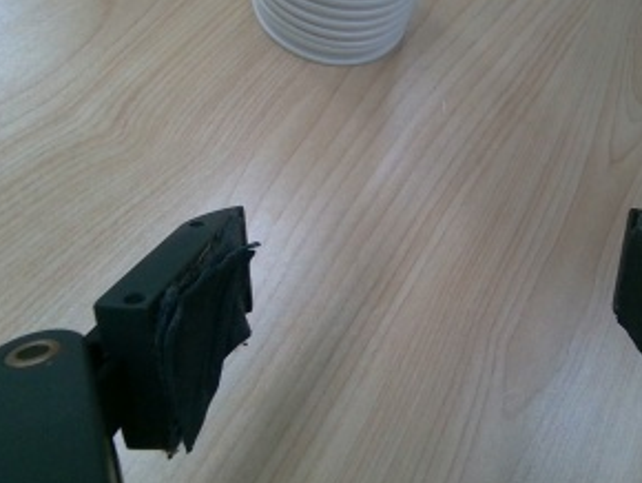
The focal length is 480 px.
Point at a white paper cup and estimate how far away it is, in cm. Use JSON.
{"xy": [335, 7], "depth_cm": 18.4}
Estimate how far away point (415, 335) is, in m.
0.170
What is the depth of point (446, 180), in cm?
19.9
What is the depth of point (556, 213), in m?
0.203
